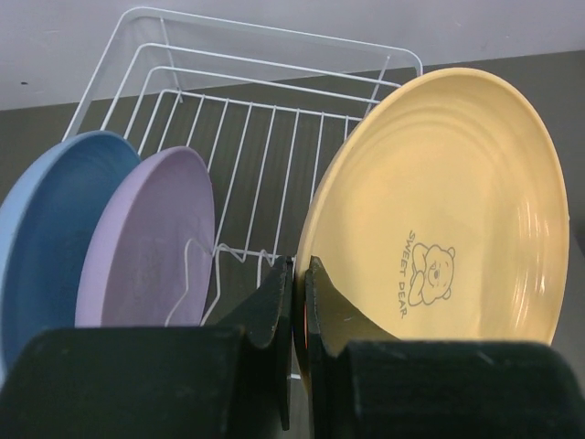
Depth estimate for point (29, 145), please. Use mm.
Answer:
414 mm
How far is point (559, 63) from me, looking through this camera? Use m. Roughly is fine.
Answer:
0.53 m
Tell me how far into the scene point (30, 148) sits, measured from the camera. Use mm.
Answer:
413 mm
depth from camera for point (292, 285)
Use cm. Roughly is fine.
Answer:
11 cm
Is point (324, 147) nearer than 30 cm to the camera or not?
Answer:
no
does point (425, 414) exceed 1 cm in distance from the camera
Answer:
yes
